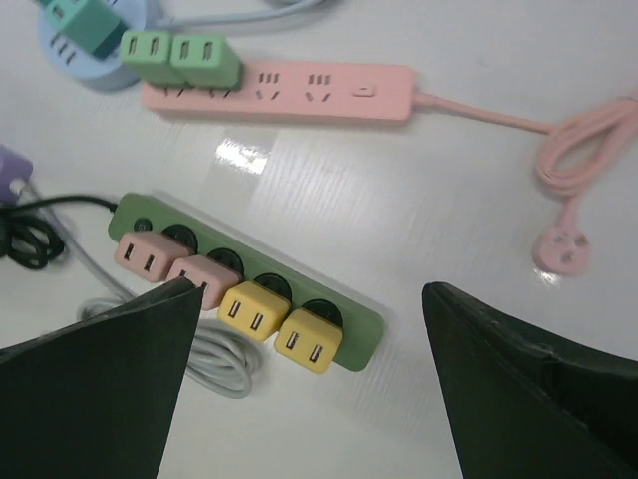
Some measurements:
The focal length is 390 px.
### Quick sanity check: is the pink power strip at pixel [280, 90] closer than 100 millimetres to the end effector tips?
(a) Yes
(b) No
(b)

